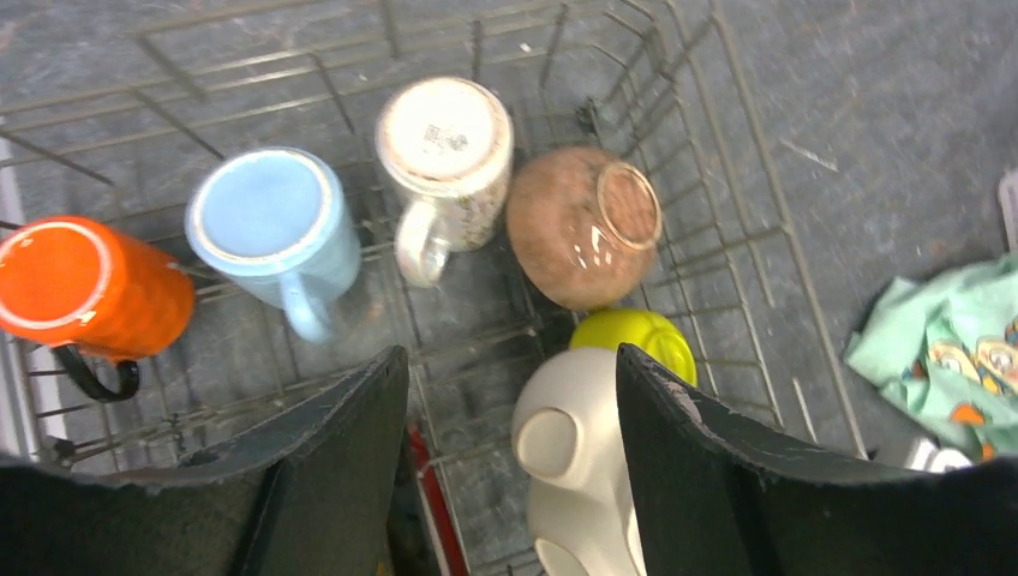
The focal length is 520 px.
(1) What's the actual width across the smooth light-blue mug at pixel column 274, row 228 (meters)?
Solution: 0.122 metres
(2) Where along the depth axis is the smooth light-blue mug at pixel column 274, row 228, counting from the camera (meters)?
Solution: 0.344 metres
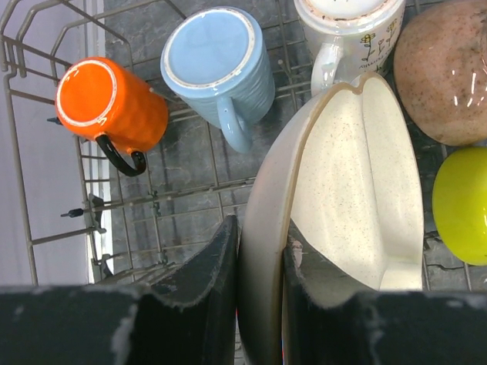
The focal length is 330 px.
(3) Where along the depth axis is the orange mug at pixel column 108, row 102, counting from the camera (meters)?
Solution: 0.322 metres
